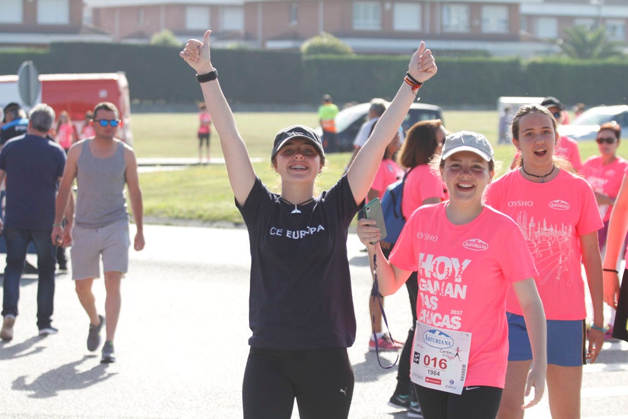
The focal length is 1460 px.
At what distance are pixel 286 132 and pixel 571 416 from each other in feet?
7.28

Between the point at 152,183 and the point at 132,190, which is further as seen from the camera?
the point at 152,183

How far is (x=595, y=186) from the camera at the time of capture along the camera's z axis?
14.3 meters

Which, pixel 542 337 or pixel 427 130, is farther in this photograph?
pixel 427 130

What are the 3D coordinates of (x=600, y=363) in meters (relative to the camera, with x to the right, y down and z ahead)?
(2.30, 1.23, 11.67)

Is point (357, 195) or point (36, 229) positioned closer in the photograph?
point (357, 195)

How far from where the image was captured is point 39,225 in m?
13.1

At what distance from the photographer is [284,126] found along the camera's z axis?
74.3 meters

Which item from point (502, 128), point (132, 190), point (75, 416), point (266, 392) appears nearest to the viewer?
point (266, 392)

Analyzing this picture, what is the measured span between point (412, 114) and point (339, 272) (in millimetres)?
35810

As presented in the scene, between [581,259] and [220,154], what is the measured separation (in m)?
41.8

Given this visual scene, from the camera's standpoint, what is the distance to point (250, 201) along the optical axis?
6225mm

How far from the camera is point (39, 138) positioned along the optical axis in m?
13.3

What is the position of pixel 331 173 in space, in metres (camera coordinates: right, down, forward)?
(0.40, -0.84, 33.64)

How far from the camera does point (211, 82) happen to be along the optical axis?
623cm

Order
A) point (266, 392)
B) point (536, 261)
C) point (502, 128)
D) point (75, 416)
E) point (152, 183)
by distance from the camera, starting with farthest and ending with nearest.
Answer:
point (502, 128) > point (152, 183) > point (75, 416) > point (536, 261) > point (266, 392)

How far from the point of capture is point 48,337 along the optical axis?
12.9 meters

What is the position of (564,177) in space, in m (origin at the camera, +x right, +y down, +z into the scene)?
(1.28, -0.16, 7.43)

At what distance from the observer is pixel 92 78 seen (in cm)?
4077

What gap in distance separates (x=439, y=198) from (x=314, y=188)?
3.59 metres

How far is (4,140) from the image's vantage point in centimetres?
1827

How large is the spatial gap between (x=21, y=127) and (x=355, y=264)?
4711 mm

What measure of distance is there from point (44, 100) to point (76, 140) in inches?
75.3
